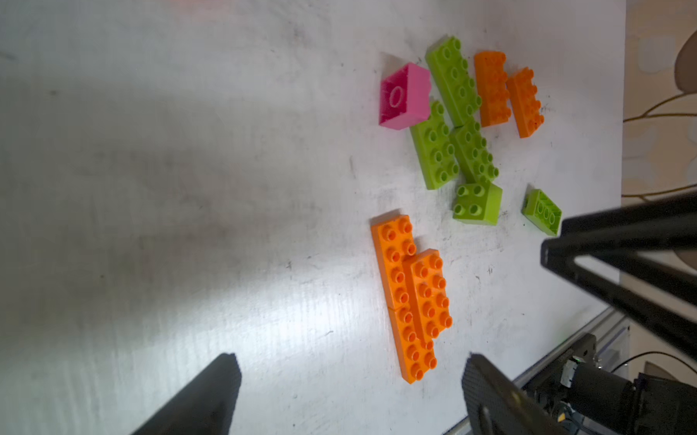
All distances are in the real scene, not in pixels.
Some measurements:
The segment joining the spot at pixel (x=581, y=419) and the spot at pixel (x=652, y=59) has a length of 596 millimeters.
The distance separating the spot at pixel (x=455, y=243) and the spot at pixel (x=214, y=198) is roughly 204 millimeters.
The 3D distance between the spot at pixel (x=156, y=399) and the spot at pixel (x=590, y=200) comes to 549 millimeters.
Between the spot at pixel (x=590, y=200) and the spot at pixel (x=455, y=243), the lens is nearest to the spot at pixel (x=455, y=243).
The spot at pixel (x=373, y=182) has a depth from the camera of 194 millimeters.
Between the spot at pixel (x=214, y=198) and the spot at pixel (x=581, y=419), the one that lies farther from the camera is the spot at pixel (x=581, y=419).
